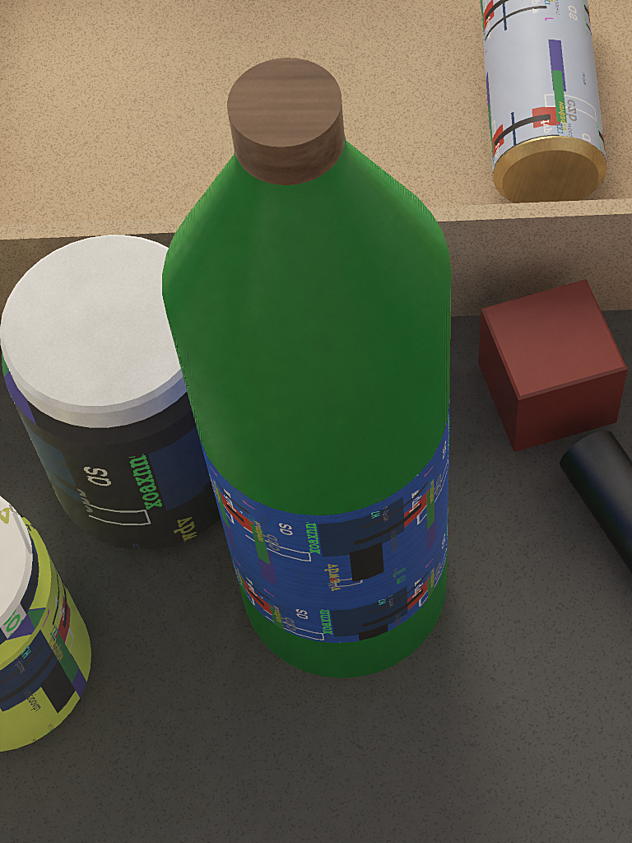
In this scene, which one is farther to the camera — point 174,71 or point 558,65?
point 174,71

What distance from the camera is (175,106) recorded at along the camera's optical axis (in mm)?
818

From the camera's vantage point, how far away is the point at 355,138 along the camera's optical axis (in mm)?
800

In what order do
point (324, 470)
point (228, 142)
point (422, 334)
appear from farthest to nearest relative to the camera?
point (228, 142)
point (324, 470)
point (422, 334)

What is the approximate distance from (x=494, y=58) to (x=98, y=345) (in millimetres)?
274

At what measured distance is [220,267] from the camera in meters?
0.451

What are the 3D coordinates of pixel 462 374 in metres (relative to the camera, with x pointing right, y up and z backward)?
(0.067, 0.022, -0.733)

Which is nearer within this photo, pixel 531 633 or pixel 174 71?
pixel 531 633

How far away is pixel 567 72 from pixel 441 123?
0.259 feet

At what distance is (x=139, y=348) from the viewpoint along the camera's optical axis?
606 millimetres

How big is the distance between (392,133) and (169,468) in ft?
0.821

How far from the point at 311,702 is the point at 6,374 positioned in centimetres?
18.4

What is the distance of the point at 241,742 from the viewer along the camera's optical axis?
0.654 metres

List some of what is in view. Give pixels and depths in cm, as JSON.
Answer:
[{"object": "jar", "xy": [108, 393], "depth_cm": 59.8}]

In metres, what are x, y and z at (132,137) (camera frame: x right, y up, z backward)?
(-0.093, 0.144, -0.810)

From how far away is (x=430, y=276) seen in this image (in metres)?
0.469

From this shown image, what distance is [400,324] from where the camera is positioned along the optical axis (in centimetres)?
46.1

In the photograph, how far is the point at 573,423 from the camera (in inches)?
27.66
